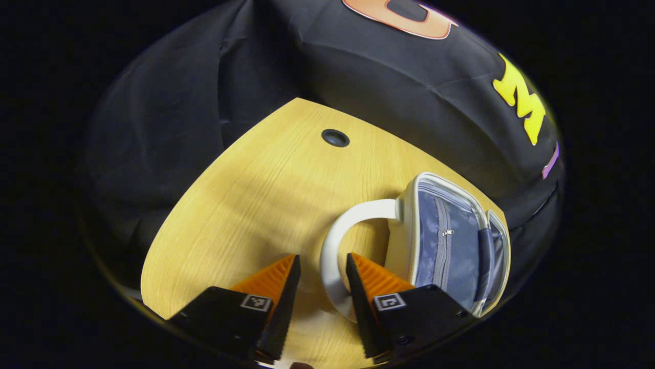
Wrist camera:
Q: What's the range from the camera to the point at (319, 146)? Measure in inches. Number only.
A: 9.5
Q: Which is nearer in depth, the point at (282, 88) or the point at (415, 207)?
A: point at (415, 207)
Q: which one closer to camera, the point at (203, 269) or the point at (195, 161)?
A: point at (203, 269)
